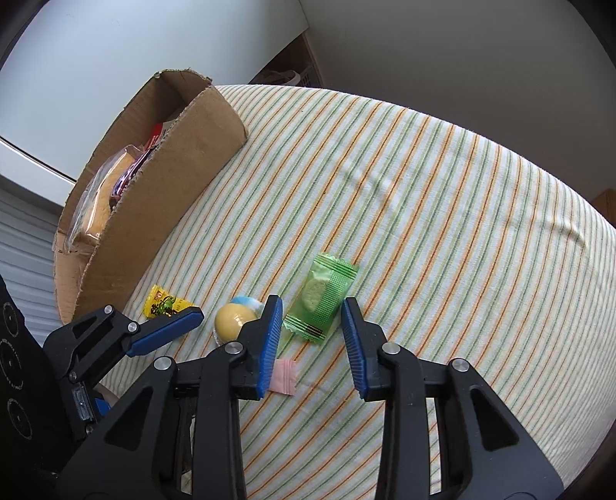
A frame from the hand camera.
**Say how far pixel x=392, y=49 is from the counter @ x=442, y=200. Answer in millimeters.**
About 538 millimeters

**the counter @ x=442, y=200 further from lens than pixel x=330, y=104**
Nope

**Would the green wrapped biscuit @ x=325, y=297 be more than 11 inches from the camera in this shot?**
Nope

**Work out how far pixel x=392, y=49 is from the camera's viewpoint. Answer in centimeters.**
About 40.2 centimeters

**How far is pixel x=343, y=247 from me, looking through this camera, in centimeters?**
About 13.1 centimeters

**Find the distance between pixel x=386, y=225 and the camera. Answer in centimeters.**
About 12.6 centimeters

